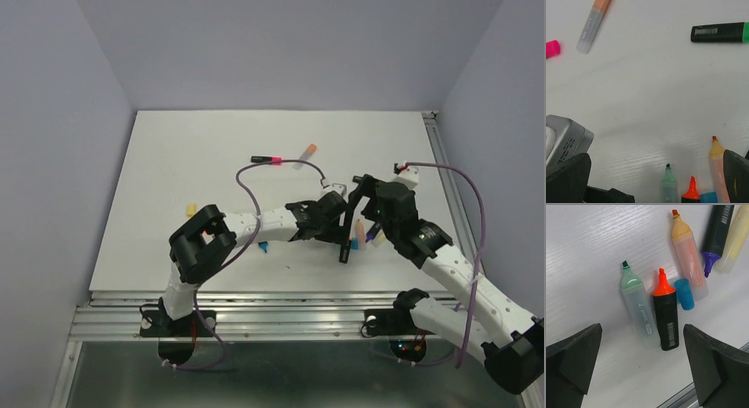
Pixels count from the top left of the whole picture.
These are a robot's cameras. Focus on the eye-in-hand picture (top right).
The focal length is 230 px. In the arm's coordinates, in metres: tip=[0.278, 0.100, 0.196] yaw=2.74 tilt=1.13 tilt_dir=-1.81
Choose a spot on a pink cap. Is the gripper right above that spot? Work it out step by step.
Pink cap: pixel (550, 48)
Where the gripper would land: (703, 169)
Gap right in the image ~ -0.262 m
Gap up in the image ~ 0.220 m
Image right, in the arm's axes = (cos(yaw), sin(yaw)) = (cos(2.74), sin(2.74)) = (-0.920, 0.391)
Image up, in the arm's axes = (-sin(yaw), cos(yaw)) = (-0.391, -0.920)
Move = gap right * image right + gap up * image up = -0.262 * (-0.920, 0.391) + 0.220 * (-0.391, -0.920) = (0.155, -0.305) m
New position = tip + move = (0.278, 0.100) + (0.155, -0.305) = (0.433, -0.205) m
Length of the move = sqrt(0.155**2 + (-0.305)**2) = 0.342 m
Lined up (within 0.02 m)? 0.342 >= 0.02, so no
